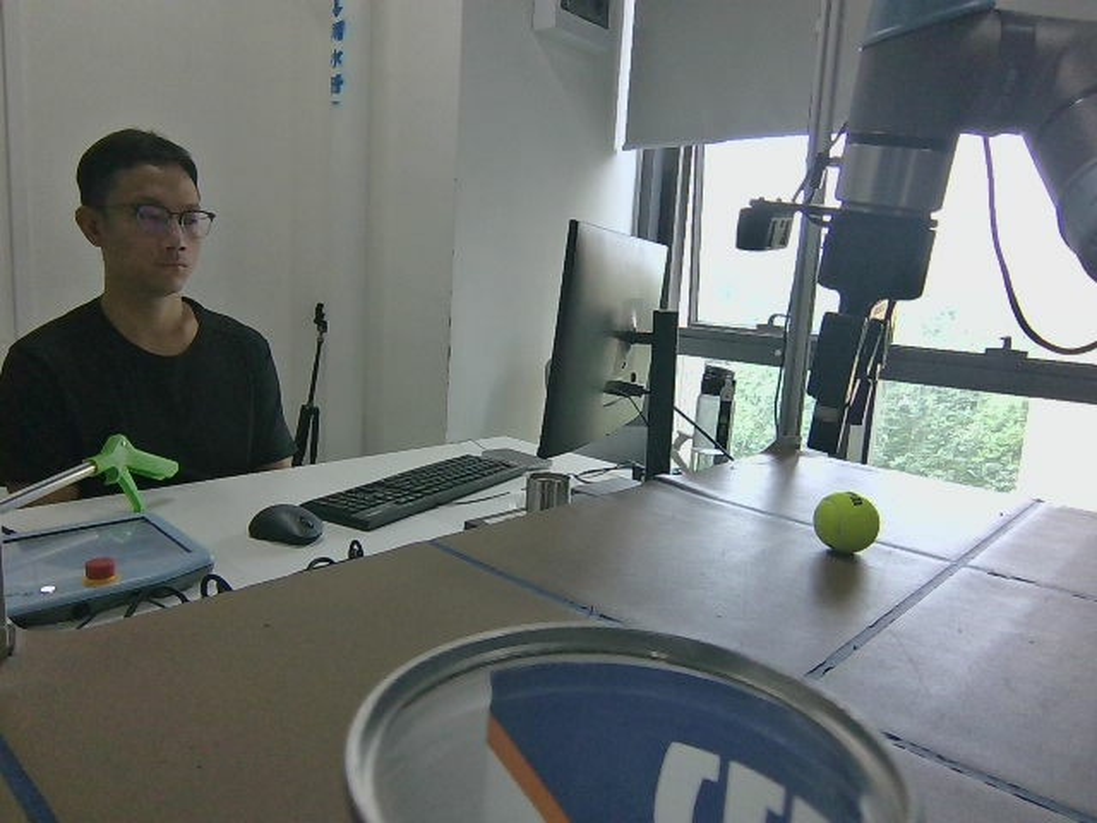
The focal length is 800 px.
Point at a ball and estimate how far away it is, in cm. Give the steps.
Location: (847, 518)
Edges: (823, 498), (869, 544)
Apparent size = √((869 − 823)² + (544 − 498)²) = 65 px
True size ≈ 6.5 cm
Distance from the camera = focal length × true size ÷ apparent size = 800 × 6.5 ÷ 65 = 80.0 cm
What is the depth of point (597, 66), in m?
2.701
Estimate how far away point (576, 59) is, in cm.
262.0
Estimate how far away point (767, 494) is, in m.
1.086
